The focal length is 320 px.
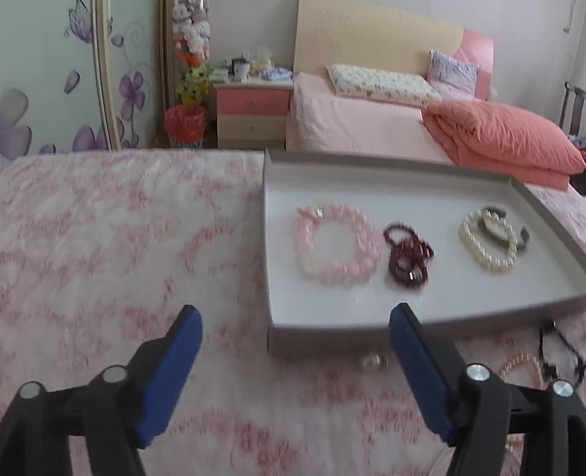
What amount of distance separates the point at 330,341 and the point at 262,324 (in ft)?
0.169

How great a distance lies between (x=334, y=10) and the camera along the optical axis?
1662 mm

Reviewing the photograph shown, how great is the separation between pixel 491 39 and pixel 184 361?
274.8 centimetres

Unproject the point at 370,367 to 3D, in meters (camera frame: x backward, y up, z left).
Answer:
(-0.181, -0.079, -0.047)

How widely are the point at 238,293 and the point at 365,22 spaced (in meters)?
2.134

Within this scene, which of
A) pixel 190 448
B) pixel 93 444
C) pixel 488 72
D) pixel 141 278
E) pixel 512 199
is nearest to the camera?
pixel 93 444

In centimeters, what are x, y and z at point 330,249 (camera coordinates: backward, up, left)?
(-25.8, -0.9, -3.0)

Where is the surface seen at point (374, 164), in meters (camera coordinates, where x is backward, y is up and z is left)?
(-0.336, 0.080, -0.089)

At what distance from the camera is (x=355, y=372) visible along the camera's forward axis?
0.180 metres

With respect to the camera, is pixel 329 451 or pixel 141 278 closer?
pixel 329 451

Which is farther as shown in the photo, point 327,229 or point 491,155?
point 491,155

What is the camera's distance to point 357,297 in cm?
22.4

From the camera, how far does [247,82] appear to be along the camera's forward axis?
1.708m

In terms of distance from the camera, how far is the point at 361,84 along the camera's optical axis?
5.245 feet

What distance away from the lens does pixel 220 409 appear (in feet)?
0.509

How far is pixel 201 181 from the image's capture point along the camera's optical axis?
0.329 metres

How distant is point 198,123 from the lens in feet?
5.773

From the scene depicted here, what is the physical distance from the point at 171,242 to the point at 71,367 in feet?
0.431

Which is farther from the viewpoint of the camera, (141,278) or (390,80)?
(390,80)

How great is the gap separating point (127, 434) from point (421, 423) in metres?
0.163

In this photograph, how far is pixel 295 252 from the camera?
9.91 inches

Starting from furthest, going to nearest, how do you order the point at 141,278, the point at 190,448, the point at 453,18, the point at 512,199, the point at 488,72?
the point at 488,72 > the point at 453,18 > the point at 512,199 > the point at 141,278 > the point at 190,448

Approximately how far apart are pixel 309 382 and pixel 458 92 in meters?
2.239
